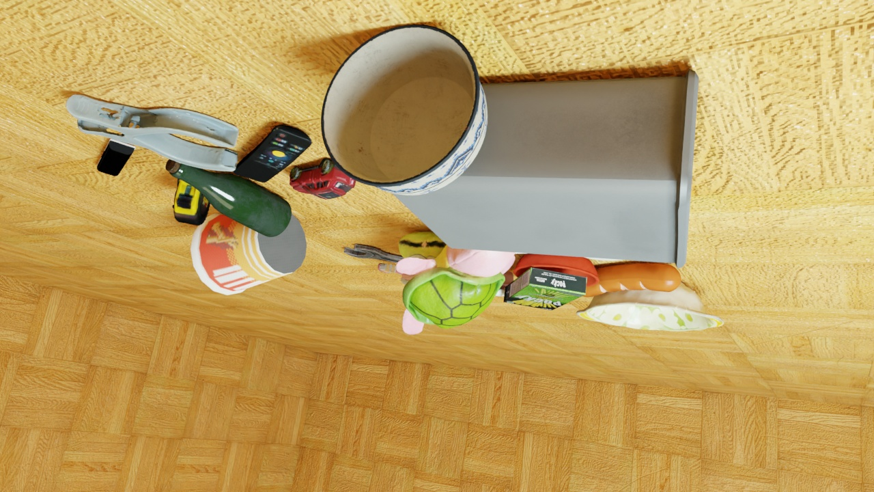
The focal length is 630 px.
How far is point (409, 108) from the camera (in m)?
0.41
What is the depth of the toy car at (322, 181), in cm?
71.0
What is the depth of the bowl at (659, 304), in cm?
98.4
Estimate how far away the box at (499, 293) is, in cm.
98.2
